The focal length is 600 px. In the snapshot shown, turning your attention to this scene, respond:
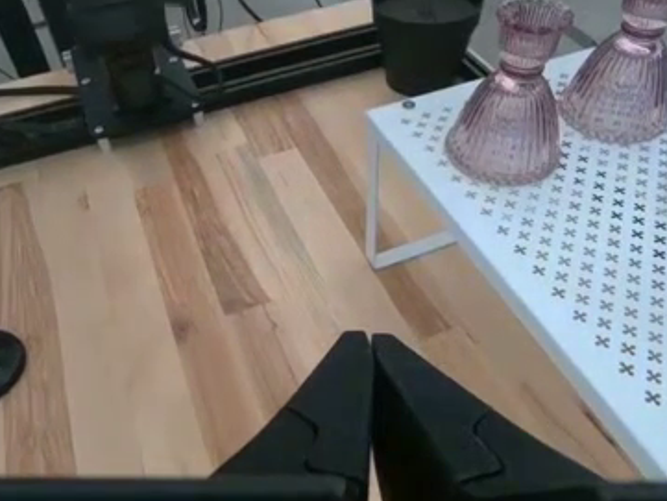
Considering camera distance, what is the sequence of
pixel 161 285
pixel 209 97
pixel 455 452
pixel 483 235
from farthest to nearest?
pixel 209 97, pixel 161 285, pixel 483 235, pixel 455 452

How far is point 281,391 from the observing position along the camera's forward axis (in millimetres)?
447

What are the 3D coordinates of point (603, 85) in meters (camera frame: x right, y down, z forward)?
(0.167, -0.102, 0.378)

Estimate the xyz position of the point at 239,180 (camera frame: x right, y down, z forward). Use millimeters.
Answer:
(-97, -72, 616)

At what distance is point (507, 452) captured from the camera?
0.209ft

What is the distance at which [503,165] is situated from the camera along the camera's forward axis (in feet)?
1.191

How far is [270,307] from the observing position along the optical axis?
0.500 metres

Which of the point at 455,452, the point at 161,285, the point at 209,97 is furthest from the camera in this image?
the point at 209,97

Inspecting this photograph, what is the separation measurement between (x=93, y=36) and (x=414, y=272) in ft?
1.250

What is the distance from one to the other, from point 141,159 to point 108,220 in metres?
0.095

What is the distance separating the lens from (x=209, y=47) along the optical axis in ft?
2.578

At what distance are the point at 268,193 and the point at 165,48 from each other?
246 millimetres

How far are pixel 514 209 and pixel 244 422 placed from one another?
0.778 ft

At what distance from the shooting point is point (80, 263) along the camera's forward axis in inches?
21.30

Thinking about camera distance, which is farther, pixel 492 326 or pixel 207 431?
pixel 492 326

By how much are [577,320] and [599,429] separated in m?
0.169

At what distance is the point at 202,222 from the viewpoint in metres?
0.574

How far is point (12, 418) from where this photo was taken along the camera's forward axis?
17.09 inches

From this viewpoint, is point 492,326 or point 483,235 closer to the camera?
point 483,235

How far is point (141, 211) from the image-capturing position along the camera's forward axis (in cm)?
58.7

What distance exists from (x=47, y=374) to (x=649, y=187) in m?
0.442

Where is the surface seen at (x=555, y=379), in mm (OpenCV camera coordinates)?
(164, 96, 448)

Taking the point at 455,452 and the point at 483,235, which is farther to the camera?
the point at 483,235
